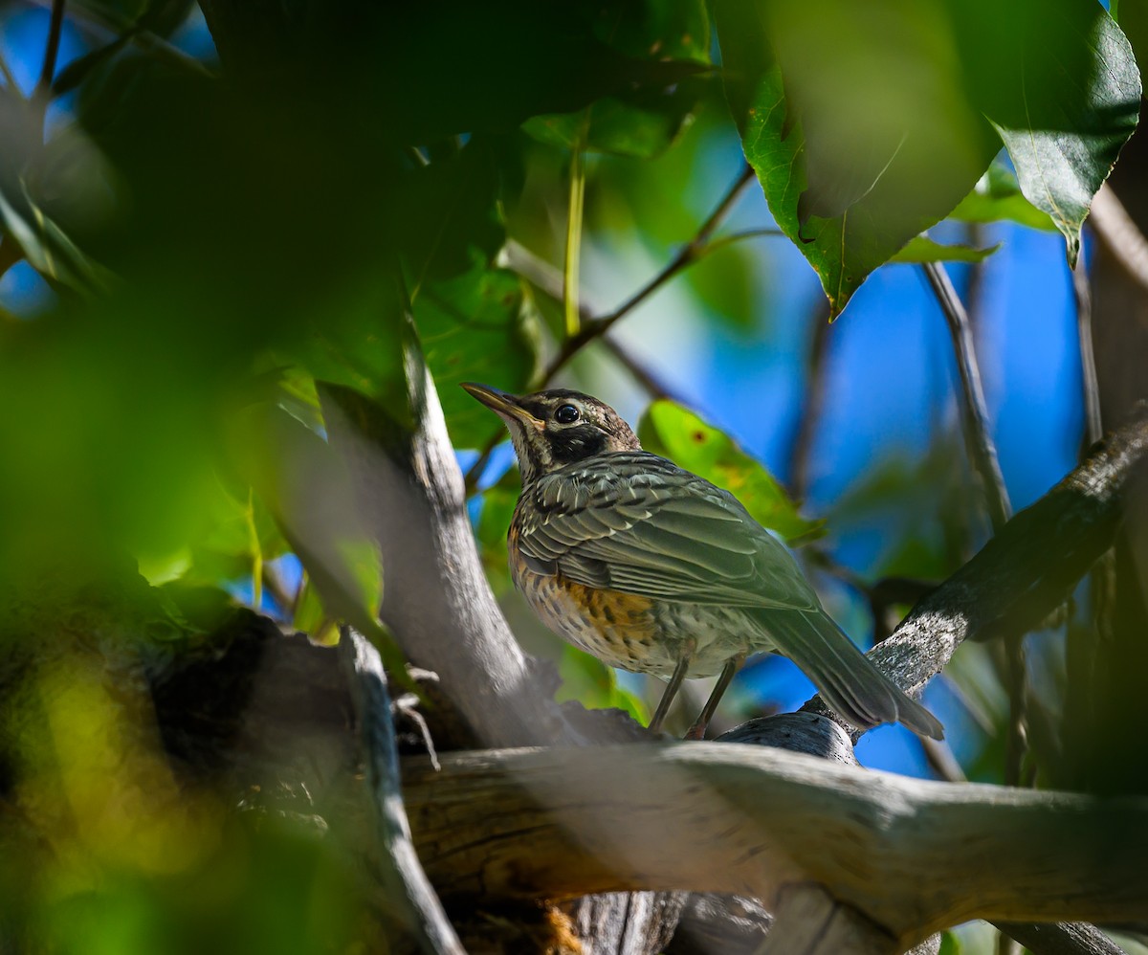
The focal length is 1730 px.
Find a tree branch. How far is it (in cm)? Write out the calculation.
Location: (972, 397)
Edges: (936, 262), (1003, 525)
Span in the image = √((1003 - 936)² + (525 - 262)²) = 271 px
True span ≈ 11.3 cm
Distance = focal length · true span / span in the image = 1730 · 11.3 / 271 = 72.1 cm
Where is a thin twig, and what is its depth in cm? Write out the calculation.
Location: (604, 322)
Edges: (464, 477), (751, 178)
Span in the image = √((751 - 464)² + (477 - 178)²) = 414 px
True span ≈ 16.6 cm
Distance = focal length · true span / span in the image = 1730 · 16.6 / 414 = 69.4 cm
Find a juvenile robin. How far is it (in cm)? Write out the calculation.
Location: (666, 566)
Edges: (466, 387), (938, 738)
Span in the image = √((938 - 466)² + (738 - 387)²) = 588 px
True span ≈ 23.4 cm
Distance = focal length · true span / span in the image = 1730 · 23.4 / 588 = 68.8 cm
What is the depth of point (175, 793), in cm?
50.8
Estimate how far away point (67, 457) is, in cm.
32.5
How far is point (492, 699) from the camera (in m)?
0.554
